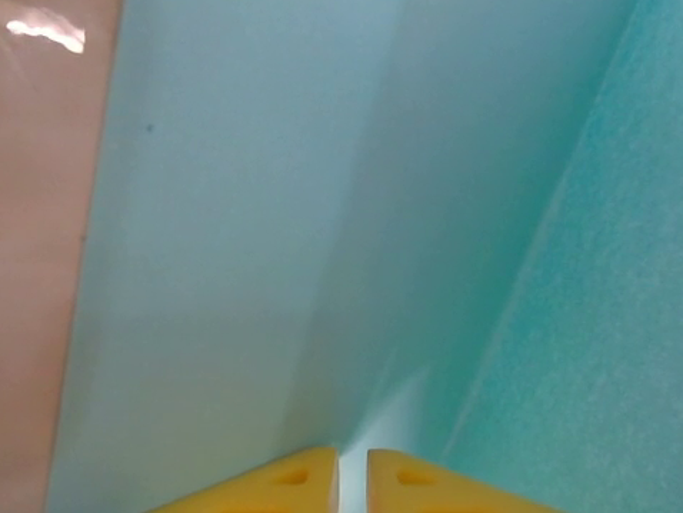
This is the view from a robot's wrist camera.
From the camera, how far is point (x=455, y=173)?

82 mm

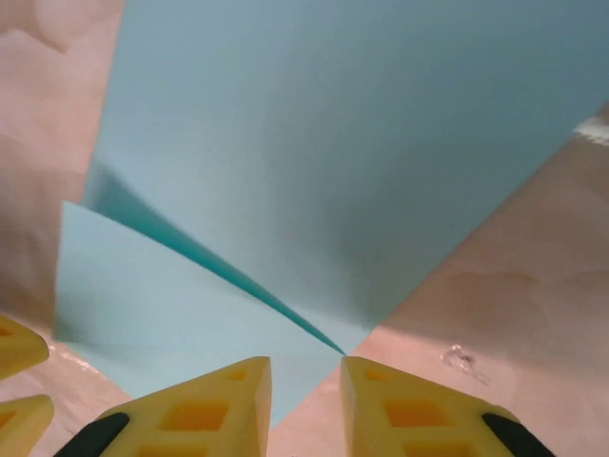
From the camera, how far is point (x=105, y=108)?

105 mm

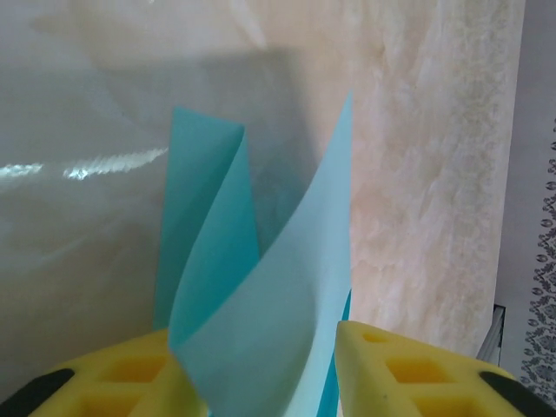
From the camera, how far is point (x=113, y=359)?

69 mm

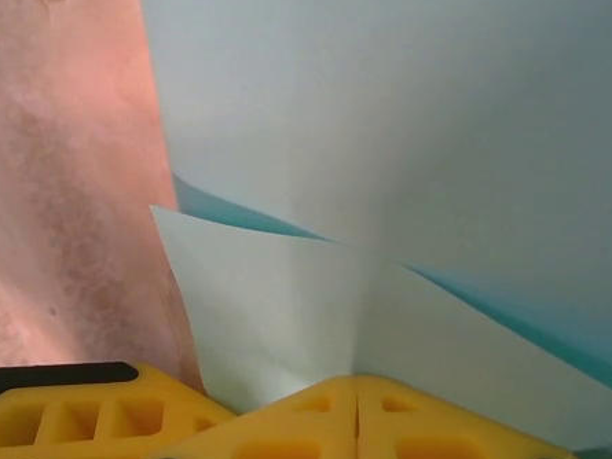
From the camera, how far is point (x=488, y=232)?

65 mm

